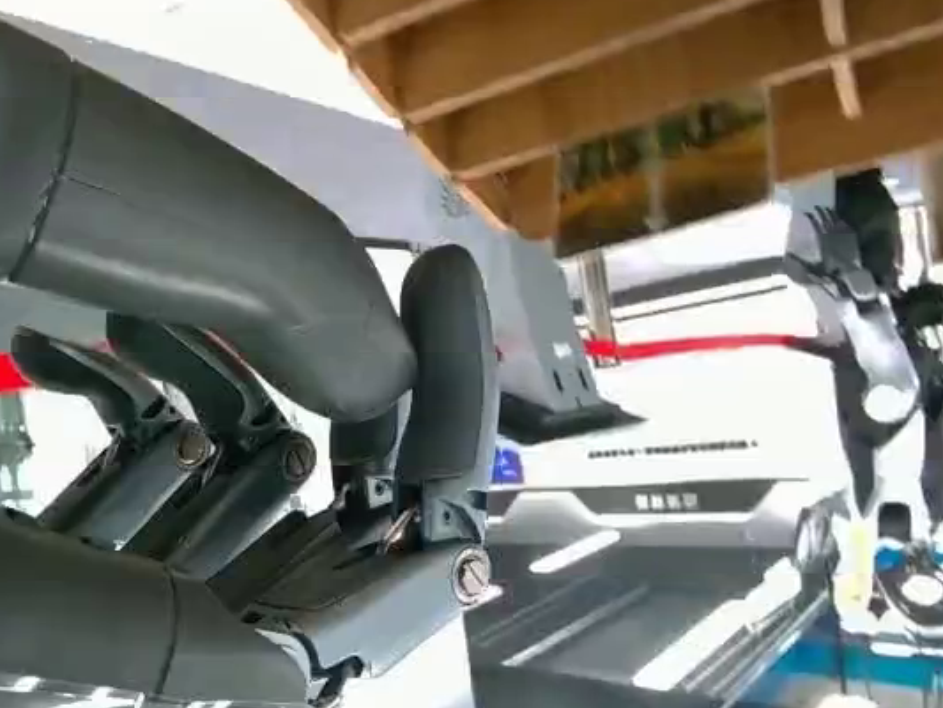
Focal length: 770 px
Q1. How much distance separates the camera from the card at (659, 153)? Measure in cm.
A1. 18.8

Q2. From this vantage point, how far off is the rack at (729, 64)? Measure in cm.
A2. 18.0

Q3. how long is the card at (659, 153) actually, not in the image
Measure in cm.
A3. 5.1

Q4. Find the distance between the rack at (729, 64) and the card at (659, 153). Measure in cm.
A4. 2.5

